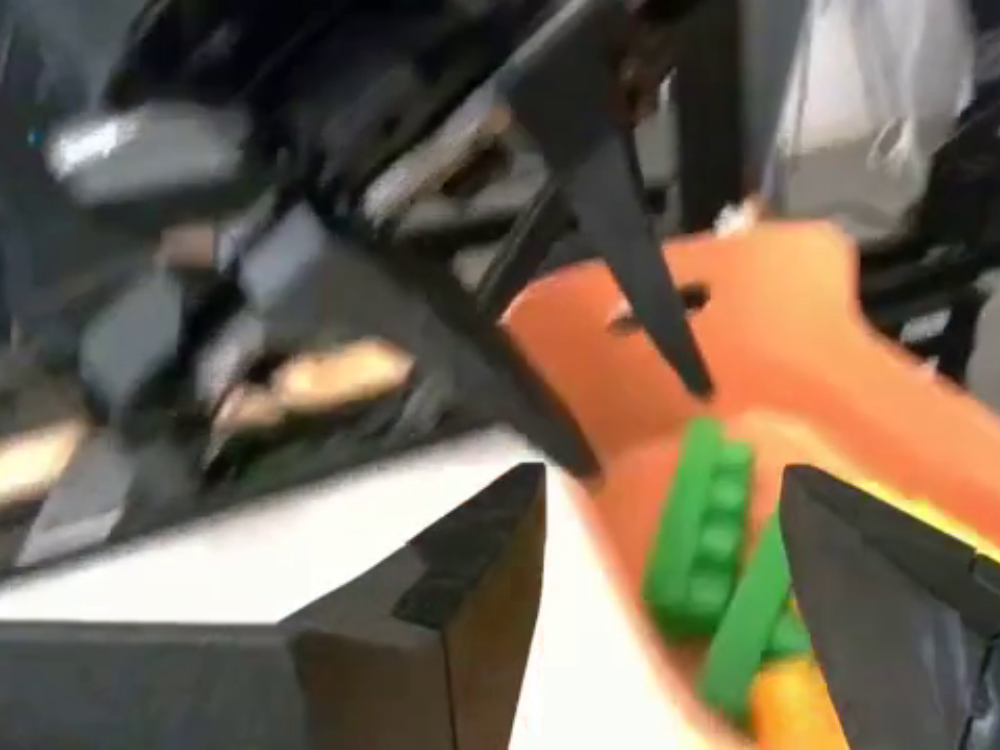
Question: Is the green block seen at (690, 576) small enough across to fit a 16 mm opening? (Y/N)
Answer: N

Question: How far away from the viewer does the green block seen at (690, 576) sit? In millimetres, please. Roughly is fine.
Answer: Roughly 293 mm

